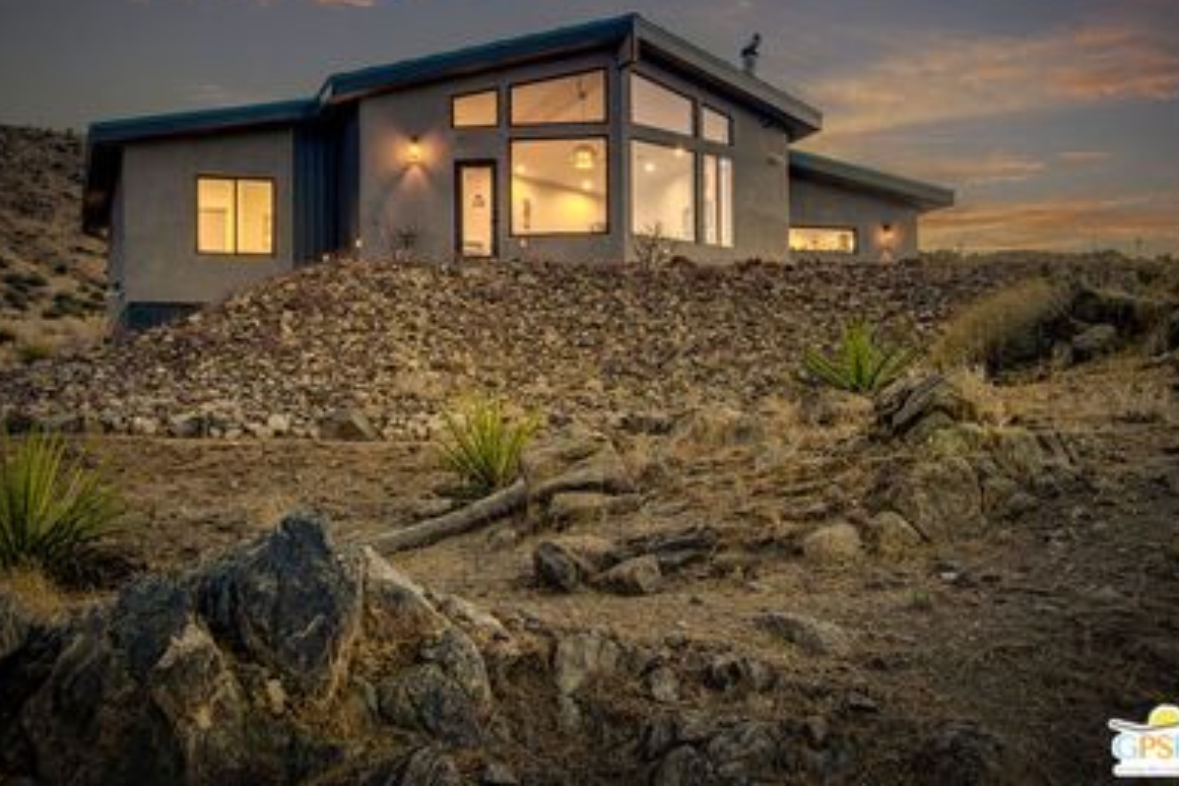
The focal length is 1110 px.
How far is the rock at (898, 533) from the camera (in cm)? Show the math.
Edges: (866, 534), (920, 534)
True size ≈ 33.7 cm
Size in the image = 920 − 866 = 54 px
Depth = focal length × true size ÷ size in the image = 1110 × 33.7 ÷ 54 = 692.7 cm
